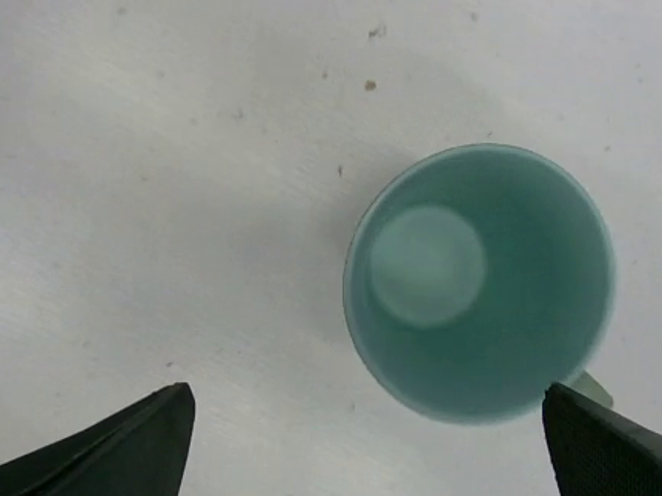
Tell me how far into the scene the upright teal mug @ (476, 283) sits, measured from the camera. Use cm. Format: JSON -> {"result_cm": 30.9}
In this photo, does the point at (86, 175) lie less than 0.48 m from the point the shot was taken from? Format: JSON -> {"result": true}
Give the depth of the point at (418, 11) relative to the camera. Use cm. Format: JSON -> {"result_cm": 31.6}
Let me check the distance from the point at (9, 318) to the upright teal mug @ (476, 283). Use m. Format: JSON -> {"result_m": 0.239}
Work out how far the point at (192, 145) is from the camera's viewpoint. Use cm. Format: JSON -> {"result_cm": 31.2}
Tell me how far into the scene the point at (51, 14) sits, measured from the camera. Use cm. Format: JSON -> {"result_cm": 30.1}
